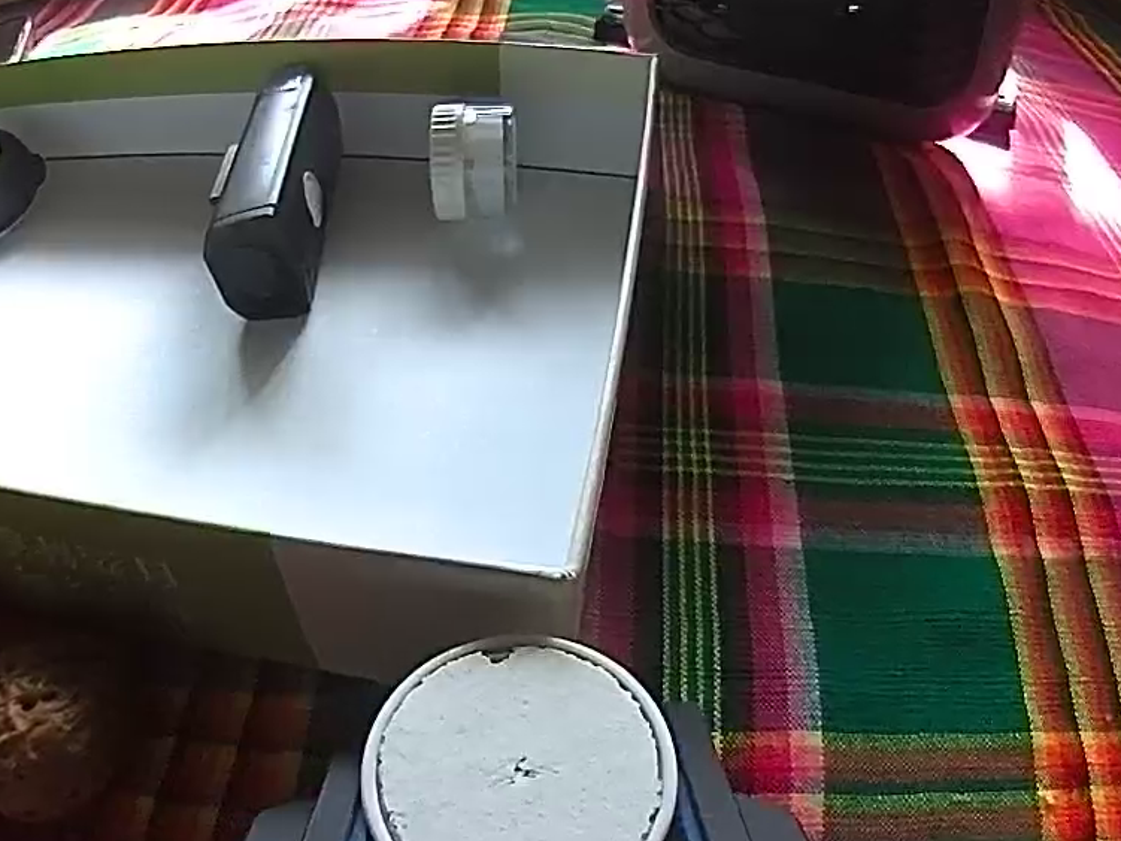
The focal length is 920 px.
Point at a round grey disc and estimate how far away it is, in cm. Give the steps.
Location: (517, 761)
Opposite edges: (378, 800), (659, 758)
Size in pixels = √((659 − 378)² + (800 − 758)²) = 284 px
Physical size ≈ 3.1 cm
Distance from the camera = focal length × physical size / size in pixels = 920 × 3.1 / 284 = 10.0 cm
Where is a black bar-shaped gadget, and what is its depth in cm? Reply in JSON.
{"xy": [276, 187], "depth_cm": 17.3}
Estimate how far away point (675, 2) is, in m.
0.228
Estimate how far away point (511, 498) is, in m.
0.157
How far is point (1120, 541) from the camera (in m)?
0.150
